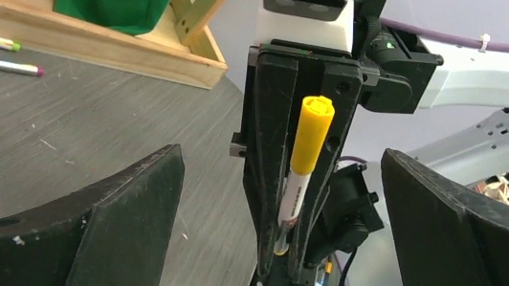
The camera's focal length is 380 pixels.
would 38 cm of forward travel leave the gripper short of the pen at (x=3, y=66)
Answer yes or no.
No.
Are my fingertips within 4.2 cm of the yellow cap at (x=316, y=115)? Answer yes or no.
Yes.
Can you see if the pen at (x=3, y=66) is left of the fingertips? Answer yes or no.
Yes.
